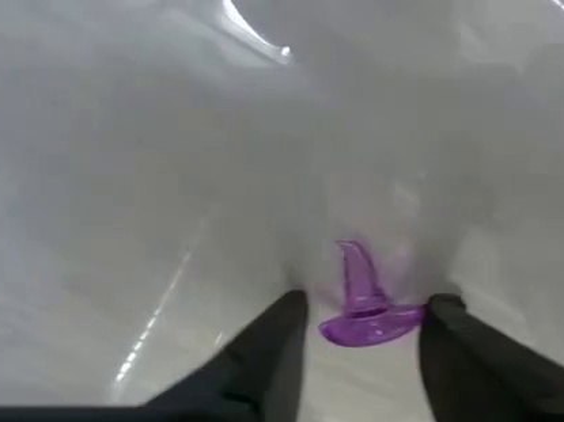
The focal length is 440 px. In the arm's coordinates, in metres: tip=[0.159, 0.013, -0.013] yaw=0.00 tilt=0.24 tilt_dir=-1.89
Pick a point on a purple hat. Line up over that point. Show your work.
Purple hat: at (362, 301)
Where the gripper would land: (371, 316)
Offset right in the image: about -0.003 m
Offset up in the image: about 0.008 m
Image right, in the arm's axes = (cos(yaw), sin(yaw)) = (cos(0.00), sin(0.00)) = (1.000, 0.000)
Image up, in the arm's axes = (-sin(yaw), cos(yaw)) = (0.000, 1.000)
Move = offset right * image right + offset up * image up = -0.003 * (1.000, 0.000) + 0.008 * (0.000, 1.000) = (-0.003, 0.008) m
New position = tip + move = (0.159, 0.013) + (-0.003, 0.008) = (0.156, 0.021) m
Length of the move = sqrt((-0.003)^2 + 0.008^2) = 0.009 m
Lined up already (within 0.02 m)? 0.009 < 0.02, so yes
